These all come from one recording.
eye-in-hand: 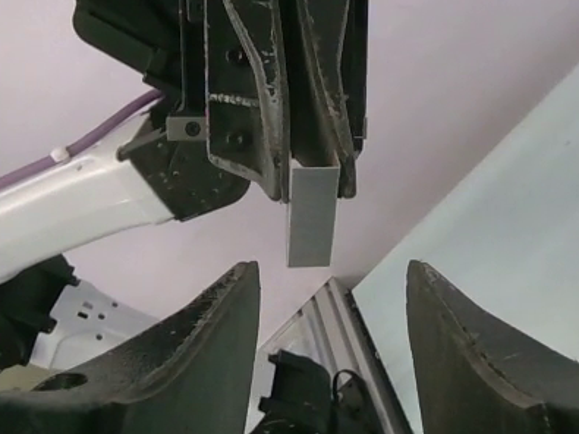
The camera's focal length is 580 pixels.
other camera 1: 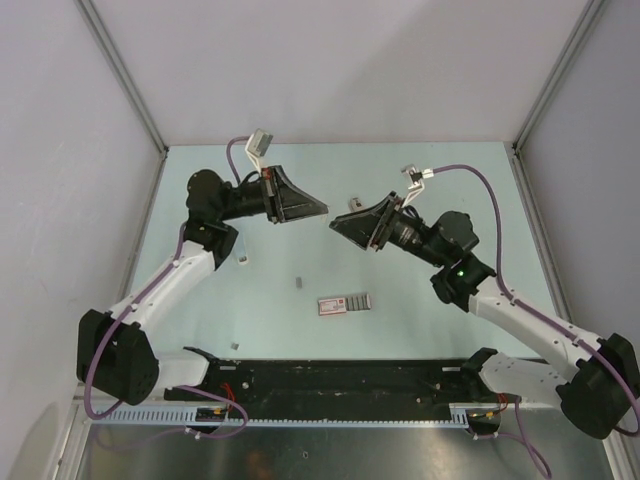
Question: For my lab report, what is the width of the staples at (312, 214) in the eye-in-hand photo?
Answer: 1.3 cm.

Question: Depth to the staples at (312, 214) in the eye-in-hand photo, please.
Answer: 16.4 cm.

